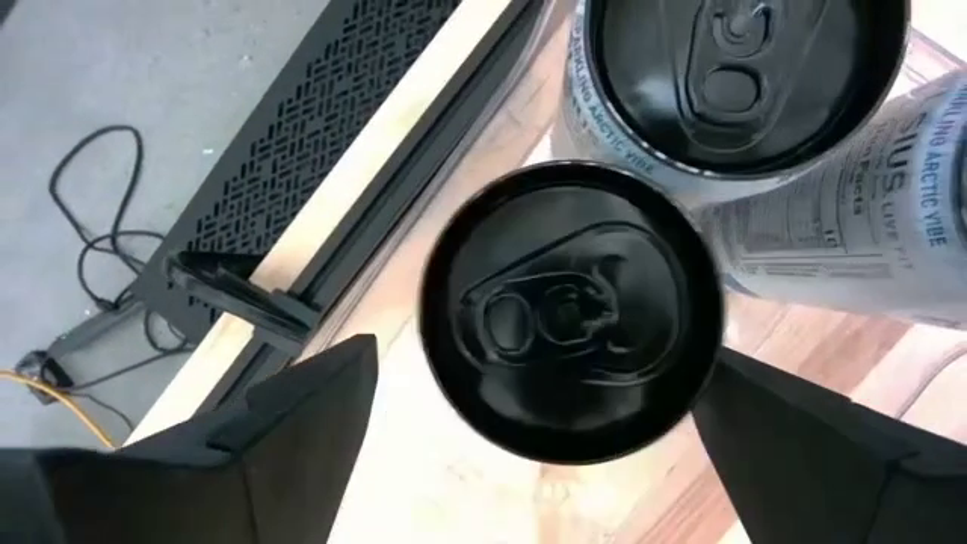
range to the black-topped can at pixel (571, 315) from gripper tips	2.6 cm.
